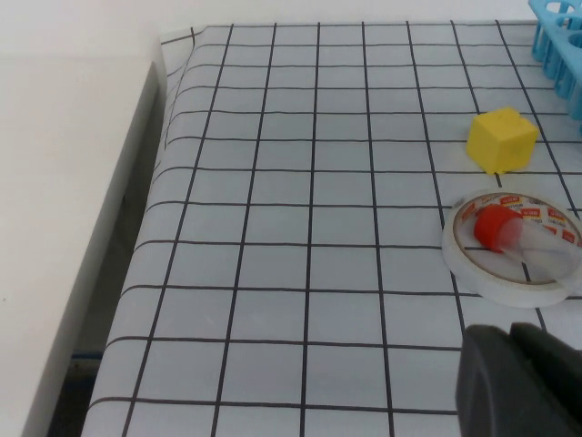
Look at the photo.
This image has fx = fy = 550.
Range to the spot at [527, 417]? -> The spot at [527, 417] sits about 7.9 cm away.
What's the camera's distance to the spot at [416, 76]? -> 57.1 cm or so.
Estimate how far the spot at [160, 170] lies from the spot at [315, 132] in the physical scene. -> Straight line: 14.4 cm.
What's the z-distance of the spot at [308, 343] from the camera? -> 35.4 cm, roughly.
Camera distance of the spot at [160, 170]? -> Roughly 49.0 cm from the viewpoint.
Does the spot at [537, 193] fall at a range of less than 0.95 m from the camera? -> yes
